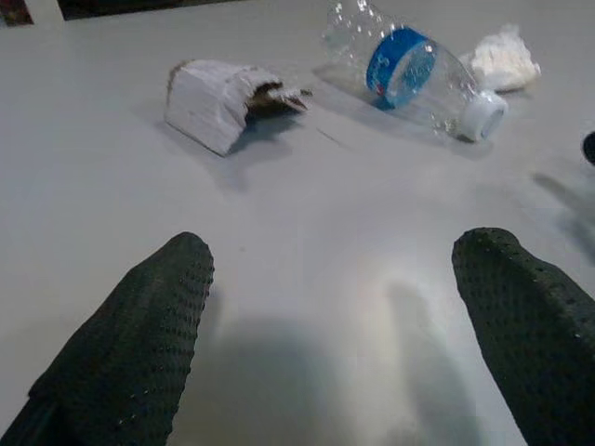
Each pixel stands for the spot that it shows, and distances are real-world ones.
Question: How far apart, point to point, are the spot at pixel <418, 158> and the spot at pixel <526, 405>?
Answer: 175 millimeters.

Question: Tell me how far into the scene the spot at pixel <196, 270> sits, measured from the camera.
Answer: 88 millimeters.

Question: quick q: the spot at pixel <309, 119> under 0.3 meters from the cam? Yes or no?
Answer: Yes.

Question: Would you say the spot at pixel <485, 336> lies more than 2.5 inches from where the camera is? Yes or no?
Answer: Yes.

